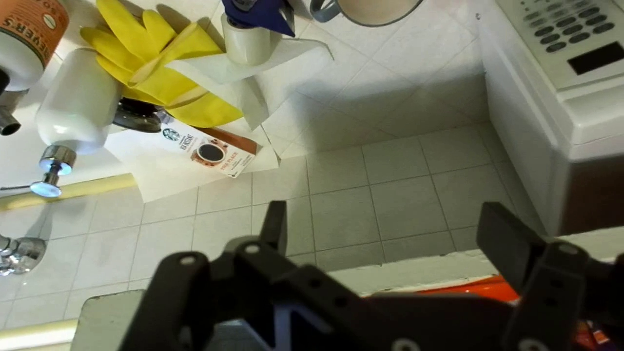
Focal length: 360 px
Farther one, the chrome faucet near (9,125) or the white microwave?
chrome faucet
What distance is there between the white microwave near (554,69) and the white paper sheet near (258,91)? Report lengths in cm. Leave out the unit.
37.3
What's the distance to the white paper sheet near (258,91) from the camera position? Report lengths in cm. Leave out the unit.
53.9
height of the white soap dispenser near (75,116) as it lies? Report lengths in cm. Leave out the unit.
21.0
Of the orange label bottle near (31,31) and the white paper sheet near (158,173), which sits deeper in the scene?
white paper sheet
